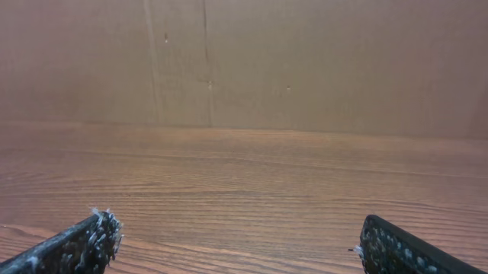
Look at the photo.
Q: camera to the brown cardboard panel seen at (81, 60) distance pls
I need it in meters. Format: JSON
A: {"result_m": 0.639}
